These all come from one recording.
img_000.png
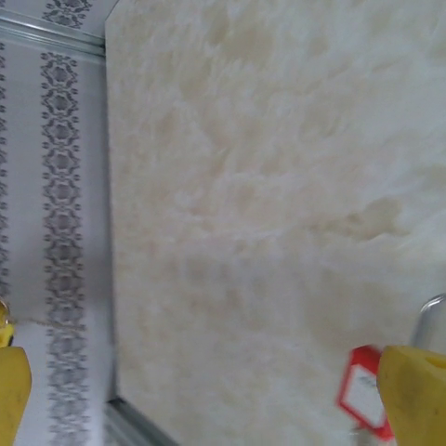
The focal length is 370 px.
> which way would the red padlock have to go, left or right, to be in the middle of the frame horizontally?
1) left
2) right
1
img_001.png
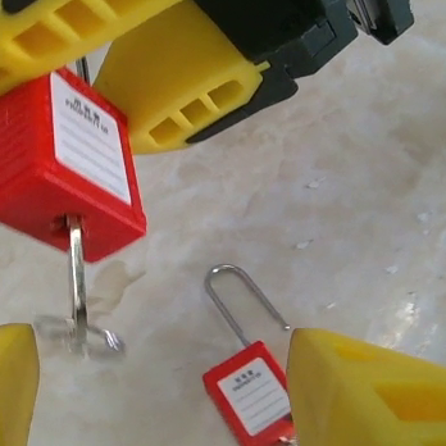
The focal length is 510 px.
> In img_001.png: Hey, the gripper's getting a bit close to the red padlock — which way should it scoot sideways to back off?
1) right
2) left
1
